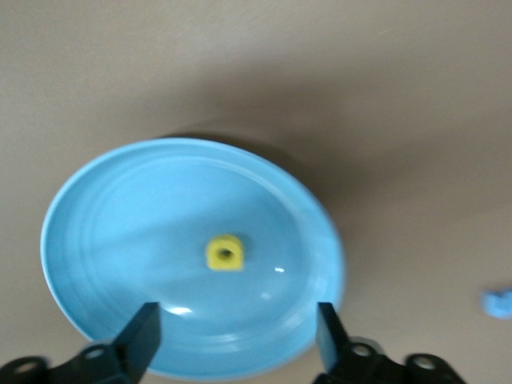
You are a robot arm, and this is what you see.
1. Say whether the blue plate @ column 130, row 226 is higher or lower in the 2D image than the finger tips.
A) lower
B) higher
B
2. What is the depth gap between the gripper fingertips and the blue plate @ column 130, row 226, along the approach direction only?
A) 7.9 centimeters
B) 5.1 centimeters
B
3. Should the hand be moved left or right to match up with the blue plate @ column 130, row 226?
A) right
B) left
B
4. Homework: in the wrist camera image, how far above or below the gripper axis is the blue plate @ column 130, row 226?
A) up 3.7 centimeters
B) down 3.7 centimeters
A
